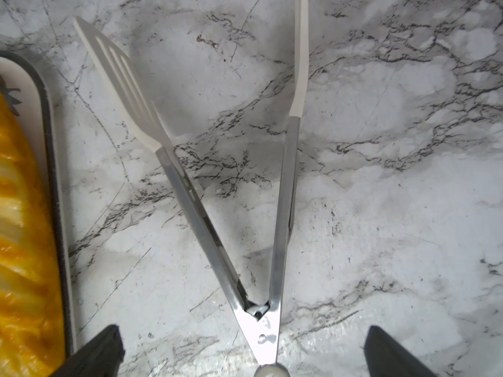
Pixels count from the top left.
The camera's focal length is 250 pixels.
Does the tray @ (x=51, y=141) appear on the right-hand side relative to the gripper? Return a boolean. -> false
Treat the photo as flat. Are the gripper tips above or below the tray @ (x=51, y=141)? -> below
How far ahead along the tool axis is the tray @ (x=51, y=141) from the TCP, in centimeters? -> 12.7 cm
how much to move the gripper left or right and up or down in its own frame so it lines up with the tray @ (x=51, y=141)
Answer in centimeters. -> left 15.8 cm and up 4.2 cm
